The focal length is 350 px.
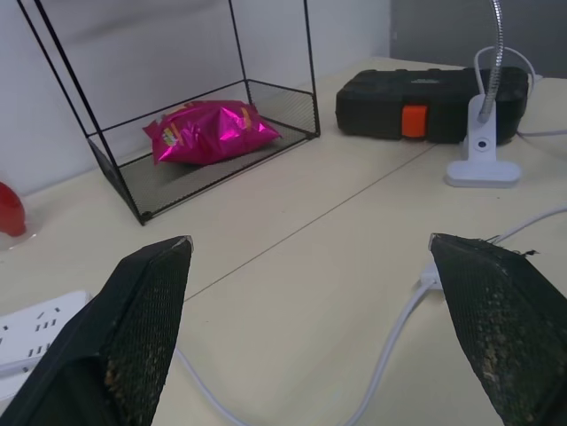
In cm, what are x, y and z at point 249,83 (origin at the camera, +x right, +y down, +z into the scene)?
(-5.8, -22.4, 59.7)

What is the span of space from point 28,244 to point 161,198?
0.550ft

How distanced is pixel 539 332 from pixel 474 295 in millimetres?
19

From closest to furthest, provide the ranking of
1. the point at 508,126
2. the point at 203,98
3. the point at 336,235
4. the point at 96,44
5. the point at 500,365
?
the point at 500,365, the point at 336,235, the point at 508,126, the point at 96,44, the point at 203,98

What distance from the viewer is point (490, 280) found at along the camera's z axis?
0.240 feet

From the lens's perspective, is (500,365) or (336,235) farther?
(336,235)

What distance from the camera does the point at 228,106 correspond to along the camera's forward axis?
0.492 m

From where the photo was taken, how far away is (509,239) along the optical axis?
304 mm

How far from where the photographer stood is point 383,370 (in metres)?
0.230

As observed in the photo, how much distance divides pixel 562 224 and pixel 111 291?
14.48 inches

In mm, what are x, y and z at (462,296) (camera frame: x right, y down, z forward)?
(44, 20, 85)

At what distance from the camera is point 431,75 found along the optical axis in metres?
0.476

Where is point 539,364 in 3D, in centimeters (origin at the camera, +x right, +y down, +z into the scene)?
(4.5, 2.6, 6.1)

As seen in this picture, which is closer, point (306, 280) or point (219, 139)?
point (306, 280)

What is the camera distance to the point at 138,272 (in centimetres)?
7.2

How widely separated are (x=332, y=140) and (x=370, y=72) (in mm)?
128

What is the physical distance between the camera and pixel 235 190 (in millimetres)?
444

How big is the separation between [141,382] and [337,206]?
0.333m

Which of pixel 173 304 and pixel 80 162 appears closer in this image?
pixel 173 304

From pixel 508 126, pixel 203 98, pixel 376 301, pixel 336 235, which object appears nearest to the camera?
pixel 376 301

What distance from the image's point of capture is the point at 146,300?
70mm

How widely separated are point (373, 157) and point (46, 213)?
446mm

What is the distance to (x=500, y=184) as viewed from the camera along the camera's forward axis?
0.361 meters
